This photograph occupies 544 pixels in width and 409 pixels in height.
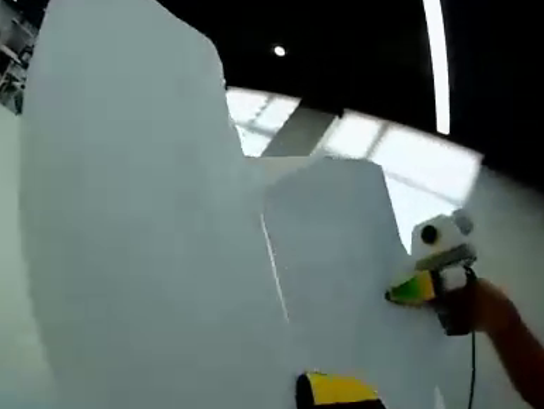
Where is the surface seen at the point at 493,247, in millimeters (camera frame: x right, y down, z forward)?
(1849, 315, 1961)

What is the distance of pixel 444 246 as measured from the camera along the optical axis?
30.7 cm

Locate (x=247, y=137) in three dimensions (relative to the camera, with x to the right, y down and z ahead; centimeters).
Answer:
(-34.5, -92.9, 404.9)

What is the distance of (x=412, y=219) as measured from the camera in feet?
8.15

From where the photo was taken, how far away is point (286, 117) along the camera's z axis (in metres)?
3.86

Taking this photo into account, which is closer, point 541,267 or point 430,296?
point 430,296

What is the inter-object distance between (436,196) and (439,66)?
1.22 metres

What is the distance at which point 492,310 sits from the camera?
0.918ft

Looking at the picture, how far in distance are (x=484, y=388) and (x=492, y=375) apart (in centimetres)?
11.0

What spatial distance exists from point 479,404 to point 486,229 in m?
1.45

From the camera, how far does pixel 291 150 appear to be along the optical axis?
352.7 centimetres

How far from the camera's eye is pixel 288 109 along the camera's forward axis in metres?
3.94

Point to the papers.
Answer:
(152, 318)

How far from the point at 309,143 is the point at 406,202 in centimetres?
138.0

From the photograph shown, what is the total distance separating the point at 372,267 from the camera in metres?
0.22

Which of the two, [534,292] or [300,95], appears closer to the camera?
[534,292]

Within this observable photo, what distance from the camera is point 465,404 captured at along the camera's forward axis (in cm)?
141.6

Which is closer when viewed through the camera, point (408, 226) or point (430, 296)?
point (430, 296)
